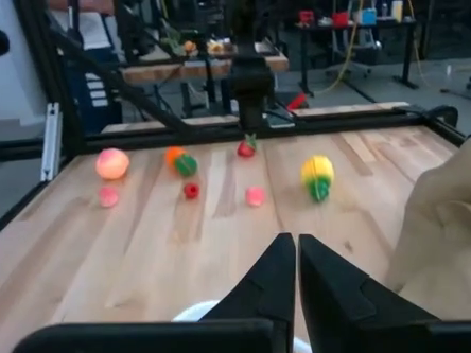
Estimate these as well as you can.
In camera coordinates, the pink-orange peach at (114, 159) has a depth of 0.571 metres.
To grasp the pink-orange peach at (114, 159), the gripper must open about 0.051 metres.
